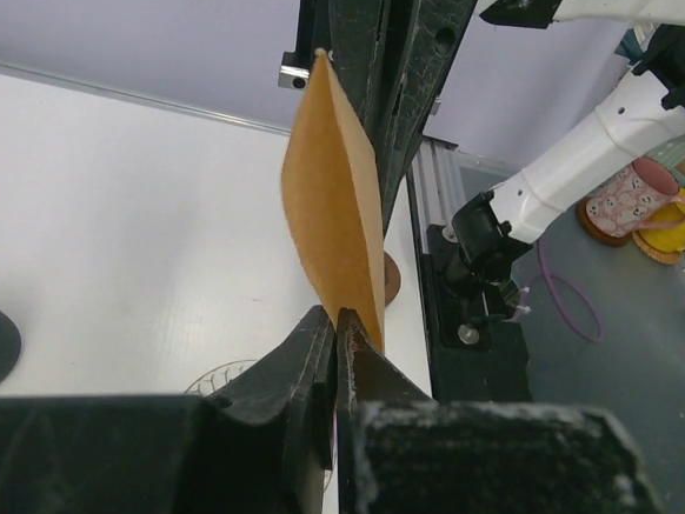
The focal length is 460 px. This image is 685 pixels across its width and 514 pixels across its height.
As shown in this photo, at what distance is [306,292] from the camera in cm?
56.5

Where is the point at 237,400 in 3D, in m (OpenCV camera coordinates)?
(-0.017, 0.023, 0.073)

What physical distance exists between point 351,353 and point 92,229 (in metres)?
0.524

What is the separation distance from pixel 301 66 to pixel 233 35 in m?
0.517

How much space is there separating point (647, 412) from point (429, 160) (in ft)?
1.622

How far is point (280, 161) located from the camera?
684mm

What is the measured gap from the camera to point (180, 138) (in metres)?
0.655

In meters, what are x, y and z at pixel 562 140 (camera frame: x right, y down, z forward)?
(0.224, -0.119, 0.464)

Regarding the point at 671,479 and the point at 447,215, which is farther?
the point at 447,215

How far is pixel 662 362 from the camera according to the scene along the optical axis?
0.664 meters

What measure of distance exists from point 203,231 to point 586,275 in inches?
23.23

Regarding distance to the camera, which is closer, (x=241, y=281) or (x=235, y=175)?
(x=241, y=281)

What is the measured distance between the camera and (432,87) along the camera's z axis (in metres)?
0.174

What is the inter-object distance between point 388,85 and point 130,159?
531 millimetres

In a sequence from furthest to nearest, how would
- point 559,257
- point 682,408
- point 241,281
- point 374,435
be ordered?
1. point 559,257
2. point 682,408
3. point 241,281
4. point 374,435

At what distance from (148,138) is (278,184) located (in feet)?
0.613

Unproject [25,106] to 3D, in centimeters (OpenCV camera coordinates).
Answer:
(-41.7, -19.8, 61.0)

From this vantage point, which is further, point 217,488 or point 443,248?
point 443,248

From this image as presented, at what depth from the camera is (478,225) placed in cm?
52.9

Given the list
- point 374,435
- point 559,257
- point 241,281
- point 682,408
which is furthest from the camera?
point 559,257

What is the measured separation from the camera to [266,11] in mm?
640

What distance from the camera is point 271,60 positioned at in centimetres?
69.7

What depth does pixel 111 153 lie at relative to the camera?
0.605m
